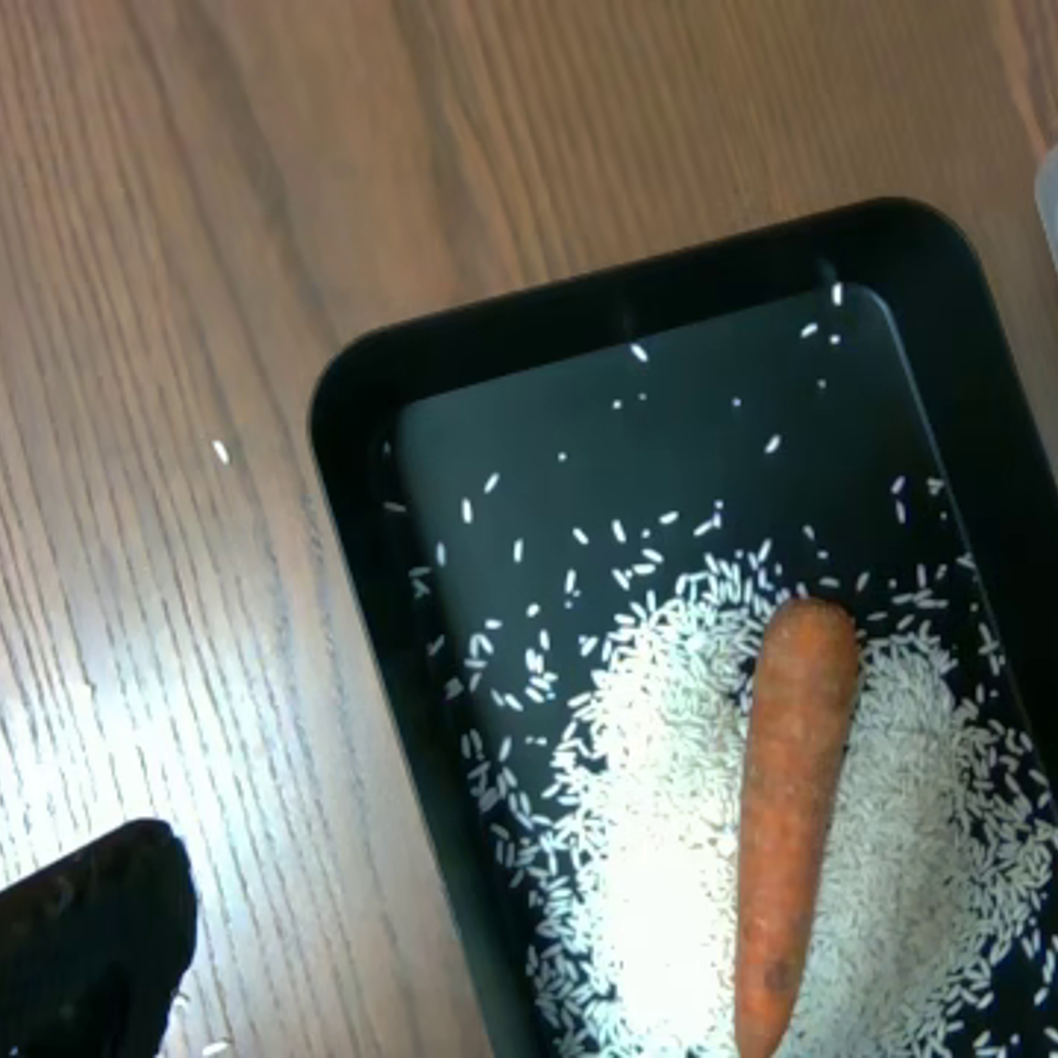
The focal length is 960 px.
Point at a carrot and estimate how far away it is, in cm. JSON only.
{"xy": [809, 648], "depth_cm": 26.0}
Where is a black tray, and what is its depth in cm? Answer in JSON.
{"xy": [501, 383], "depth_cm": 28.1}
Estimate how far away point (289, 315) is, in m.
0.277
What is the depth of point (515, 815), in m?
0.270
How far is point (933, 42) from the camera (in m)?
0.313
